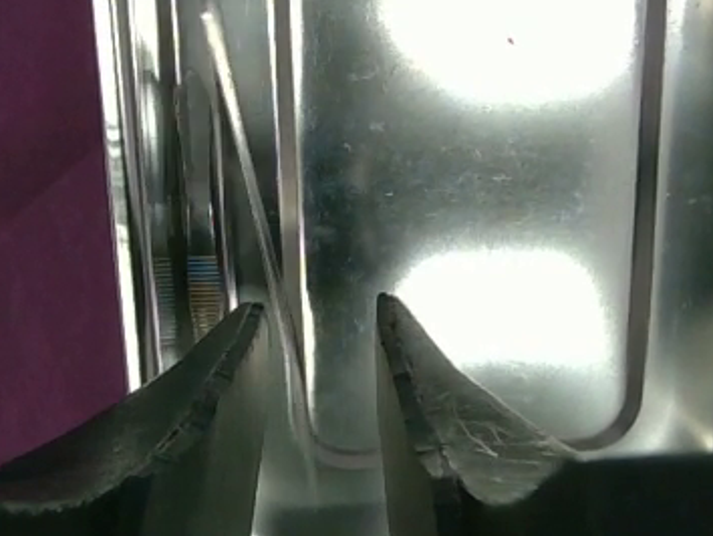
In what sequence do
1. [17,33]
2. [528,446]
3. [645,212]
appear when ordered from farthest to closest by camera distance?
[645,212] → [17,33] → [528,446]

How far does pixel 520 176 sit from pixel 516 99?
0.019m

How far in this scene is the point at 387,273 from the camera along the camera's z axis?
201 mm

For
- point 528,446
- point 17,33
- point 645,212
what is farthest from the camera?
point 645,212

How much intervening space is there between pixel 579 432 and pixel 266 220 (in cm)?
10.4

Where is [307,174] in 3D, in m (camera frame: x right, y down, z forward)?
(-0.012, -0.023, 0.192)

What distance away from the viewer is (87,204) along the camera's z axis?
18.7 centimetres

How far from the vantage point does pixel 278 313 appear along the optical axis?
201mm

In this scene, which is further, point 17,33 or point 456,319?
point 456,319

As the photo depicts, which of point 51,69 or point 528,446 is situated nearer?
point 528,446

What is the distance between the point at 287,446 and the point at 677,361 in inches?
4.26

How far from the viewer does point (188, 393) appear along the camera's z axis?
0.098m

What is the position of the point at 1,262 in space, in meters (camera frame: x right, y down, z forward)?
(-0.085, -0.001, 0.188)

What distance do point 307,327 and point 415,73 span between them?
68 mm

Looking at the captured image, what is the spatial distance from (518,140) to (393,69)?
3.6cm

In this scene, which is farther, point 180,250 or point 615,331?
point 615,331

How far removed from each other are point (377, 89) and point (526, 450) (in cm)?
12.5

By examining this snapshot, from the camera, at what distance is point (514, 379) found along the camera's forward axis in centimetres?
21.4

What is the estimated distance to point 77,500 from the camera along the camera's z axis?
2.44 inches

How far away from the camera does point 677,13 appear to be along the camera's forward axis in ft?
0.636

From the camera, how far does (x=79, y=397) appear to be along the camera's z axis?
0.200 metres

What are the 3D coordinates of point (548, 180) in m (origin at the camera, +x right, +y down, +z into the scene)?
(0.048, -0.022, 0.201)

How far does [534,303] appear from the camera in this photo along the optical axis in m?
0.209
